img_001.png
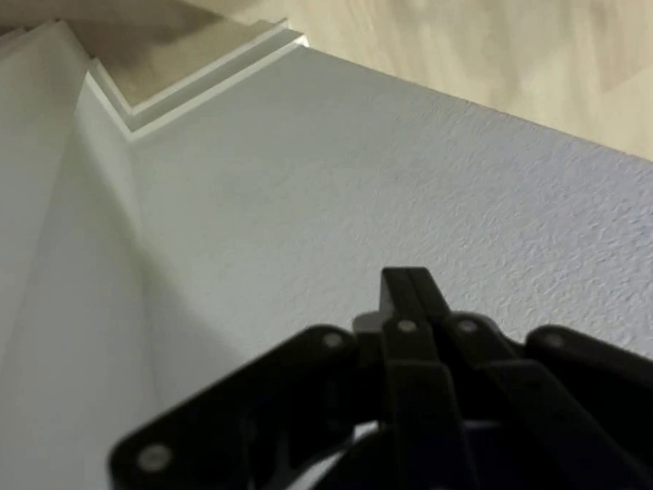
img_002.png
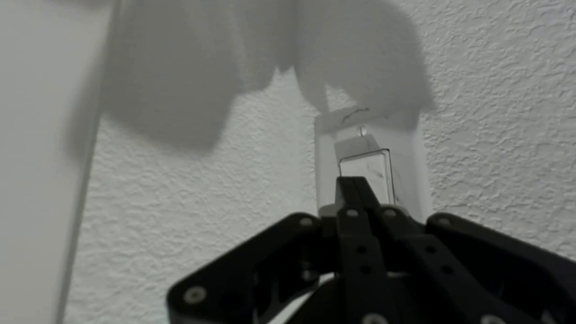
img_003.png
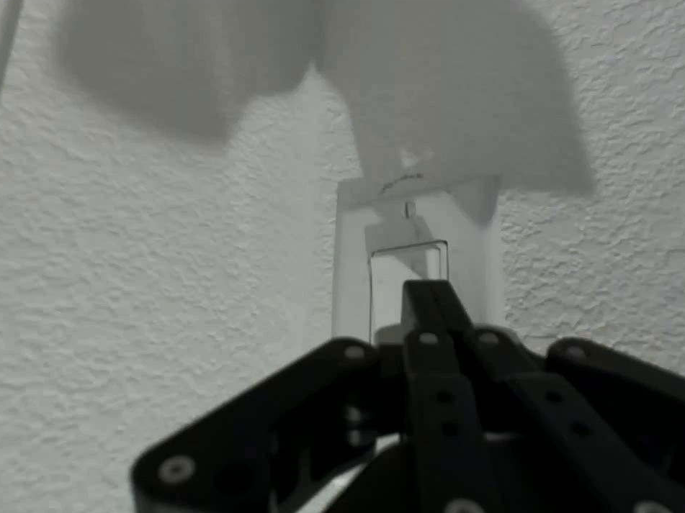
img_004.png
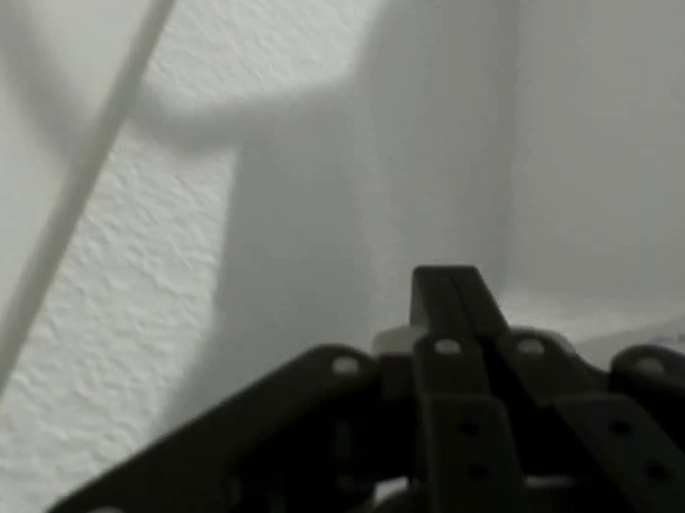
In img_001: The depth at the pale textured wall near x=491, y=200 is 40.0cm.
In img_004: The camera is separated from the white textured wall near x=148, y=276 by 15.9cm.
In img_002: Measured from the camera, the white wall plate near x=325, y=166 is 22.3cm away.
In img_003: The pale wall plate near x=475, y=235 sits 19.5cm from the camera.
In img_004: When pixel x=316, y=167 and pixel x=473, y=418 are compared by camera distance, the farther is pixel x=316, y=167.
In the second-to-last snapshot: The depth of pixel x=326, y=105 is 26.1cm.
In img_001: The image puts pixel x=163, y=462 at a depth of 8.3cm.
